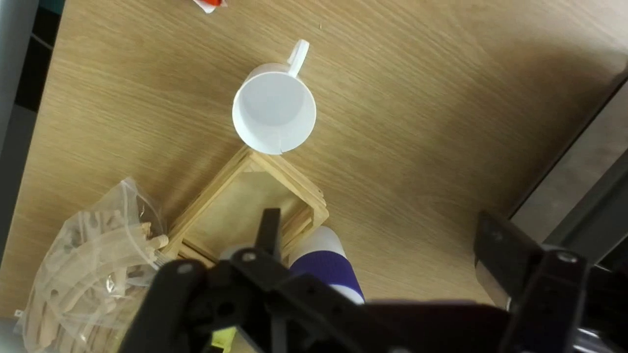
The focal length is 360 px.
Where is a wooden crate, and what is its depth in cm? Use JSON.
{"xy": [289, 178], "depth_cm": 37.5}
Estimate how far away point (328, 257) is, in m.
0.396
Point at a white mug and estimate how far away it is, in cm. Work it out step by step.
Position in the image: (274, 113)
Opposite edges: (233, 103), (312, 94)
Size in pixels = sqrt((312 - 233)^2 + (103 - 94)^2) = 80 px
True size ≈ 6.7 cm
Distance = focal length * true size / size in pixels = 360 * 6.7 / 80 = 30.1 cm
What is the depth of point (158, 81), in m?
0.367
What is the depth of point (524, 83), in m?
0.402
